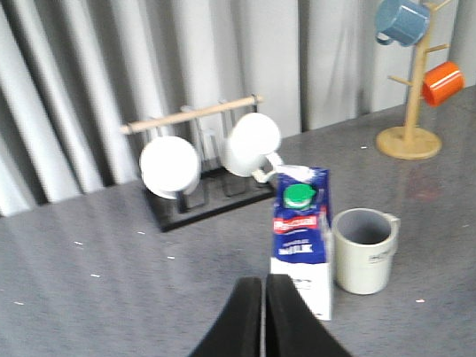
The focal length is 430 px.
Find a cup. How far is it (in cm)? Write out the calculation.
Pixel: (365, 234)
Edges: (366, 208), (366, 293)
Size in the image = 293 - 208 = 85 px
Real size ≈ 12.1 cm
Depth = focal length * real size / size in the image = 430 * 12.1 / 85 = 61.2 cm
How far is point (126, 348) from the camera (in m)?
0.569
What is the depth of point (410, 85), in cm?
89.0
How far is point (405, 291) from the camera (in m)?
0.626
